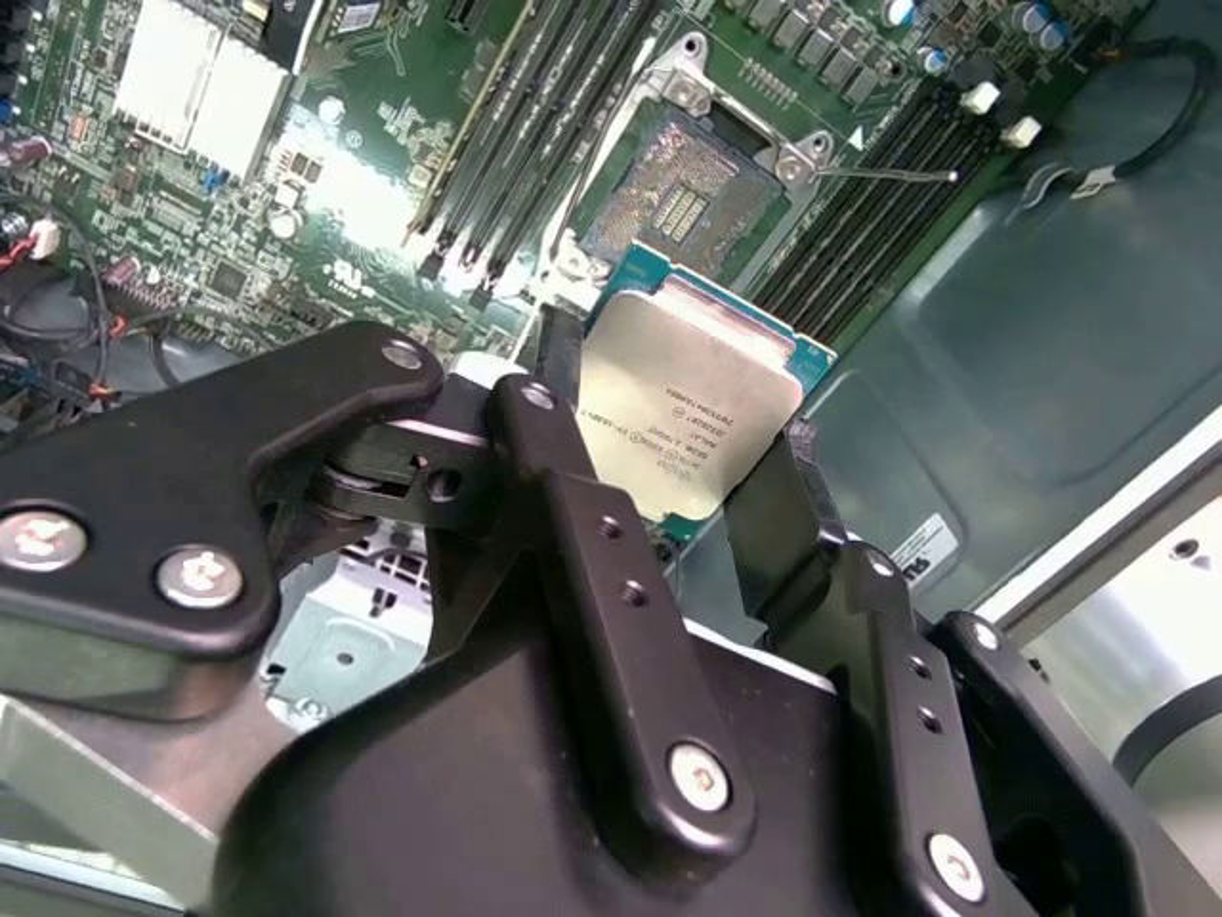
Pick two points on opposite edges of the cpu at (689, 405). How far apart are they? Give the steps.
Actual size ~ 4.2 cm
Opposite edges: (583, 342), (765, 451)
Size in pixels = sqrt((765 - 583)**2 + (451 - 342)**2) = 212 px
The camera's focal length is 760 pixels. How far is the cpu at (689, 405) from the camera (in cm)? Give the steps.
Distance = focal length * actual size / size in pixels = 760 * 4.2 / 212 = 15.1 cm
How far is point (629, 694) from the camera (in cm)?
6.5
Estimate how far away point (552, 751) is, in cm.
6.5
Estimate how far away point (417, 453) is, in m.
0.101
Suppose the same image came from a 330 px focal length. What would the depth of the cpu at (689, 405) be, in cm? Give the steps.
Distance = focal length * actual size / size in pixels = 330 * 4.2 / 212 = 6.5 cm
